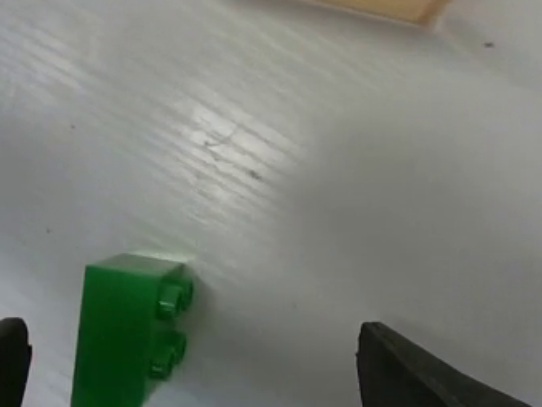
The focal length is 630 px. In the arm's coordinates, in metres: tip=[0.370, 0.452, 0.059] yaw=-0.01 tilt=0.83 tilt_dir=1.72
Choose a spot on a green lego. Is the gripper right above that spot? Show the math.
Green lego: at (130, 346)
Spot straight below the gripper: (216, 314)
Offset right in the image ≈ -0.015 m
Offset up in the image ≈ -0.004 m
Image right, in the arm's axes = (cos(yaw), sin(yaw)) = (cos(-0.01), sin(-0.01)) = (1.000, -0.010)
Image up, in the arm's axes = (-sin(yaw), cos(yaw)) = (0.010, 1.000)
Move = offset right * image right + offset up * image up = -0.015 * (1.000, -0.010) + (-0.004) * (0.010, 1.000) = (-0.015, -0.004) m
Goal = tip + move = (0.370, 0.452) + (-0.015, -0.004) = (0.355, 0.448) m
Length of the move = sqrt((-0.015)^2 + (-0.004)^2) = 0.016 m
Lined up (within 0.02 m)? 0.016 < 0.02, so yes
